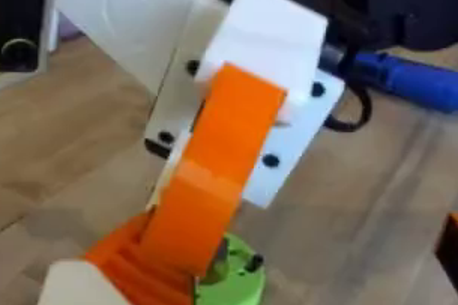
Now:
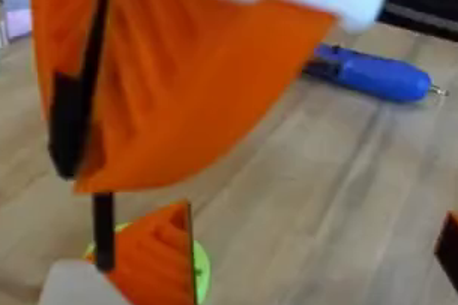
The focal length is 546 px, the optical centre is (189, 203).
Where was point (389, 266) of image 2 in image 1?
[429, 277]
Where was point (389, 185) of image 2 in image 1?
[432, 195]
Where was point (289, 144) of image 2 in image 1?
[330, 150]
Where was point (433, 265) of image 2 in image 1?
out of view
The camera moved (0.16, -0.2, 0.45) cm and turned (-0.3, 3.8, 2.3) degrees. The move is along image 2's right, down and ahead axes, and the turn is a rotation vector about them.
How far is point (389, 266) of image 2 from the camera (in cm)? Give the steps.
In image 1: (429, 277)
Lens distortion: small
Without the rotation = (429, 277) rotated by (0.3, -3.8, -2.3) degrees = (389, 263)
Disparity in y = 263 − 266 = -3 px, too small to triangulate
Depth ≈ 42.7 cm
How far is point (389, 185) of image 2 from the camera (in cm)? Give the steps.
In image 1: (432, 195)
Lens distortion: small
Without the rotation = (432, 195) rotated by (0.3, -3.8, -2.3) degrees = (389, 184)
Disparity in y = 184 − 185 = -1 px, too small to triangulate
Depth ≈ 51.7 cm
